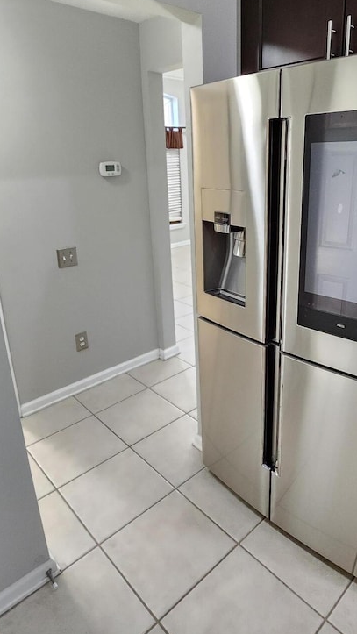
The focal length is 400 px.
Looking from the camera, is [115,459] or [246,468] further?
[115,459]

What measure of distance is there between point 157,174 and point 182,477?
6.59ft

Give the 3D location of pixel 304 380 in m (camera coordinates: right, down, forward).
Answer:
(0.48, 0.23, 1.51)

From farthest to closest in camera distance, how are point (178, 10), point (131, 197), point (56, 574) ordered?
point (131, 197), point (56, 574), point (178, 10)

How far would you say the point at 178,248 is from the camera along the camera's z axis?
6885 millimetres

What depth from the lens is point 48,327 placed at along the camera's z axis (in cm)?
274

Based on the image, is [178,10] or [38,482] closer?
[178,10]

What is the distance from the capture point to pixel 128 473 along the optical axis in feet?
7.48

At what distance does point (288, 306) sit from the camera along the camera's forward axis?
147cm

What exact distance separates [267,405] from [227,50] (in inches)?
62.3

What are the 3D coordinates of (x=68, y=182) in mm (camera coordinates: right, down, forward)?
(-696, -871, 2546)

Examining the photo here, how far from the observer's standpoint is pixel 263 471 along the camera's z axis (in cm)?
184

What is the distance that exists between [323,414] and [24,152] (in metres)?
2.13

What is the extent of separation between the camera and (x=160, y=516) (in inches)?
79.2

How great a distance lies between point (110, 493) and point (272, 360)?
1.14m

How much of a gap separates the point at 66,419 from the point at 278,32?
8.15 feet

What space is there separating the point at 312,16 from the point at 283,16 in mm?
152

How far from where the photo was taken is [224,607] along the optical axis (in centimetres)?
162

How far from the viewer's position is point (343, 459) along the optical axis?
1.48 m

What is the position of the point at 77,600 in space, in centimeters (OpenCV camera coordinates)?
(-38, 108, 171)

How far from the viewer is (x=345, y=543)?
1.61 m

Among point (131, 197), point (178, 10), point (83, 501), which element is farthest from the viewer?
point (131, 197)

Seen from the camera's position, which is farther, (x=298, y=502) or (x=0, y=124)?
(x=0, y=124)
